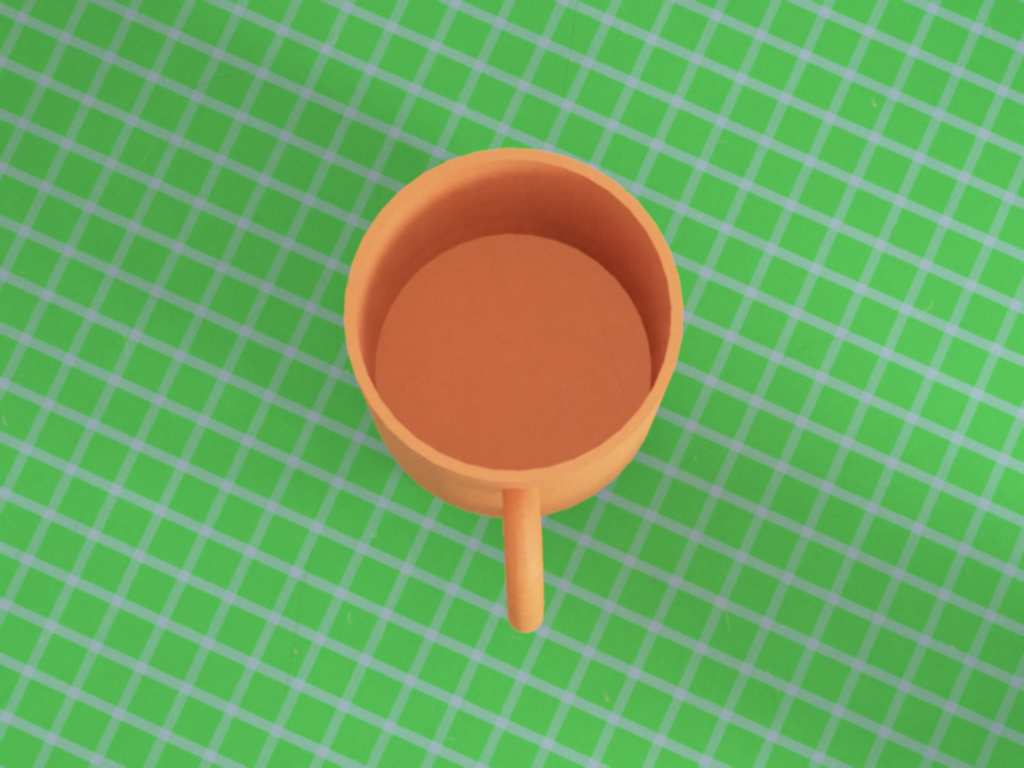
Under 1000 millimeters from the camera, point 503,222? yep
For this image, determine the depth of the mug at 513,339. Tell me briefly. Estimated at 809 millimeters.
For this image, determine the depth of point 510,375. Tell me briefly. 808 millimeters, roughly.
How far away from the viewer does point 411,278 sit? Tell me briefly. Close to 811 millimeters.
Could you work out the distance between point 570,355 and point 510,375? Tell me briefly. It comes to 19 millimeters.
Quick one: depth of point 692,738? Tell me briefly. Estimated at 797 millimeters.
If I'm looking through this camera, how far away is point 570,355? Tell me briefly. Approximately 809 millimeters.
